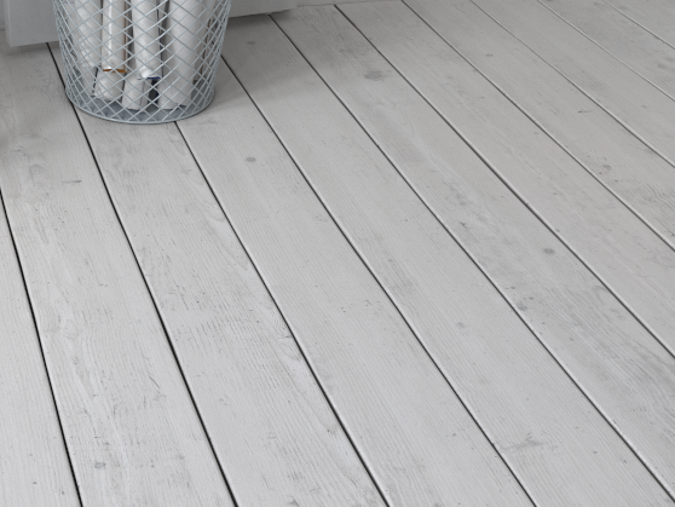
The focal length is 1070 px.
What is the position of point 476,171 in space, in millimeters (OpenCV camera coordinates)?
(248, -148, 1968)

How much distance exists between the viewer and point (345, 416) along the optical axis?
1.39 metres

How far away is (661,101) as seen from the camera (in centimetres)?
230

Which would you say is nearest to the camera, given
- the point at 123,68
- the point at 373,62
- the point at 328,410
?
the point at 328,410

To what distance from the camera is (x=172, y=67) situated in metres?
1.97

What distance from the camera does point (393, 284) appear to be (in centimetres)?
165

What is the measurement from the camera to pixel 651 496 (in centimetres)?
135

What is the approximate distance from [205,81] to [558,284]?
76 centimetres

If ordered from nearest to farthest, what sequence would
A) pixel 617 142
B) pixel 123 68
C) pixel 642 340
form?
pixel 642 340 → pixel 123 68 → pixel 617 142

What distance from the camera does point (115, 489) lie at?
1.24m

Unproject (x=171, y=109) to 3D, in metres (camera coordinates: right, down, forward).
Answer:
(-0.32, -0.27, 2.02)

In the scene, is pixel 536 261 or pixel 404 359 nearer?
pixel 404 359

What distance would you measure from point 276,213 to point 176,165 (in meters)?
0.22

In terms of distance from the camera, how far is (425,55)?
7.75 ft

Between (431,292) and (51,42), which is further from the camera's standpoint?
(51,42)

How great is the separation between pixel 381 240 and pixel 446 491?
54 cm

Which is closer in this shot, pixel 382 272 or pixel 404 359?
pixel 404 359

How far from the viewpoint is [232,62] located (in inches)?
87.8

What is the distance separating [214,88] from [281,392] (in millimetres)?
888

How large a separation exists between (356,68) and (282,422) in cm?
109

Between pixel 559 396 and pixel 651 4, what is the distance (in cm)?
160

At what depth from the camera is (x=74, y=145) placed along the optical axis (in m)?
1.87

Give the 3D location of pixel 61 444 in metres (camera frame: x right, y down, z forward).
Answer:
(-0.34, 0.23, 1.29)
